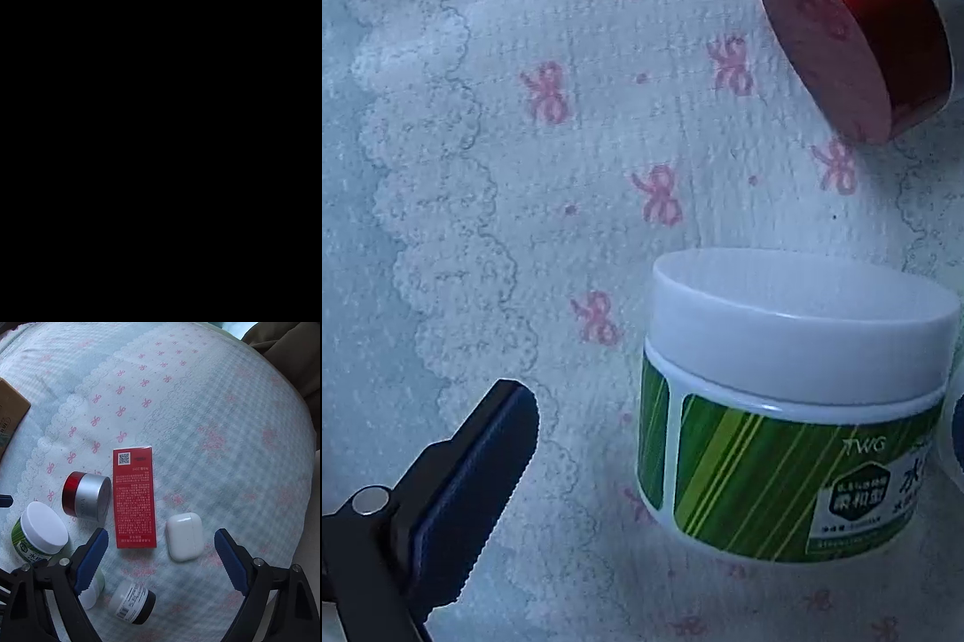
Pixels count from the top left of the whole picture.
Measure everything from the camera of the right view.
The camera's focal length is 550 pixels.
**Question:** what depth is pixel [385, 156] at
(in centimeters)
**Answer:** That's 13.2 centimeters.

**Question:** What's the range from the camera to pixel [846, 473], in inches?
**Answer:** I'd say 3.5 inches.

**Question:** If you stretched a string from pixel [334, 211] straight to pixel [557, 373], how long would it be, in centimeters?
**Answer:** Looks like 7.9 centimeters.

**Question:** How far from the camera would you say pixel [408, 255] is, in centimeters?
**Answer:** About 14.1 centimeters.

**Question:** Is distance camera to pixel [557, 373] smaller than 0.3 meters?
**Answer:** Yes

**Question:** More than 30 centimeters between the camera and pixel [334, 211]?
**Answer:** No

